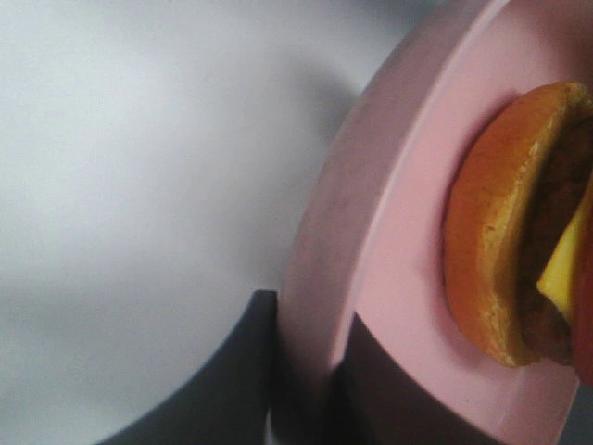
Can you tell how far the burger near (500, 250) is from the camera?
Options: 14.1 cm | 20.1 cm
-> 14.1 cm
Pixel (160, 206) farther than the pink plate near (389, 241) by?
Options: 2.2 cm | 1.3 cm | 6.1 cm | 3.7 cm
-> 6.1 cm
Depth order question: does pixel (271, 359) come after pixel (567, 181) going away from the camera?
Options: Yes | No
-> No
Tell me if pixel (309, 407) is farther away than pixel (73, 347).
Options: Yes | No
-> No
Give me the depth of pixel (480, 298).
Options: 14.6 cm | 29.0 cm | 57.5 cm
-> 14.6 cm
Find the distance between pixel (454, 206) and the camera.
Options: 15.4 cm | 23.1 cm
-> 15.4 cm
The burger near (500, 250) is how far from the pink plate near (389, 241)?
Options: 3.4 cm | 6.2 cm
-> 3.4 cm
